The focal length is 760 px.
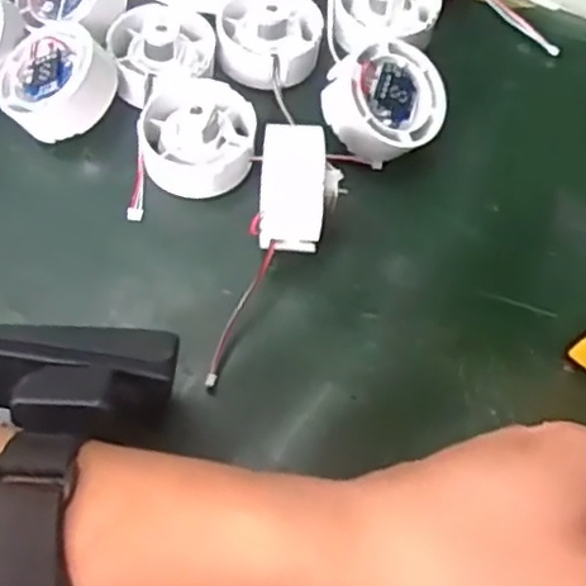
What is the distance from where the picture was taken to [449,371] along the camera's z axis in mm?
325

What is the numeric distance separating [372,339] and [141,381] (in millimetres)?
109

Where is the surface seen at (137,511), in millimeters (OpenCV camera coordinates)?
(-45, 61, 225)

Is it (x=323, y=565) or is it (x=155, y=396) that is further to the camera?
(x=155, y=396)

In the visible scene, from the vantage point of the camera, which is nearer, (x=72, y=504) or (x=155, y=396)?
(x=72, y=504)

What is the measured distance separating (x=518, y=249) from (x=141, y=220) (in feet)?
0.565

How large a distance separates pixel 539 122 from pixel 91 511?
30.3 cm

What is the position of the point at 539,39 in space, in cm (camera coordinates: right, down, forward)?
(13.3, -13.8, 41.5)

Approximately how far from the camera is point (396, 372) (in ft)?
1.056

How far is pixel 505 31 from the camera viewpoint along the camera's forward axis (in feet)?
1.363

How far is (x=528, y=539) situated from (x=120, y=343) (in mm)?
143

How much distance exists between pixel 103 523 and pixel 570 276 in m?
0.235

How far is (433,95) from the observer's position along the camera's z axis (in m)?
0.369

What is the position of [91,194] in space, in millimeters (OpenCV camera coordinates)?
(-95, -46, 350)

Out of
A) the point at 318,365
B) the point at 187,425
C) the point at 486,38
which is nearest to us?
the point at 187,425

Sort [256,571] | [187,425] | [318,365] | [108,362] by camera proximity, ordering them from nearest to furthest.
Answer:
[256,571], [108,362], [187,425], [318,365]

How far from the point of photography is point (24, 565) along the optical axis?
0.722 feet

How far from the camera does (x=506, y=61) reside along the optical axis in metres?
0.412

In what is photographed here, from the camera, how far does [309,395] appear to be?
315 millimetres

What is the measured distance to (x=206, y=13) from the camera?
1.249ft

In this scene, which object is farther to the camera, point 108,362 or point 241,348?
point 241,348

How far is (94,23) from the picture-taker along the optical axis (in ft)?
1.170

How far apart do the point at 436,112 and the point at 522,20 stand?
97 mm
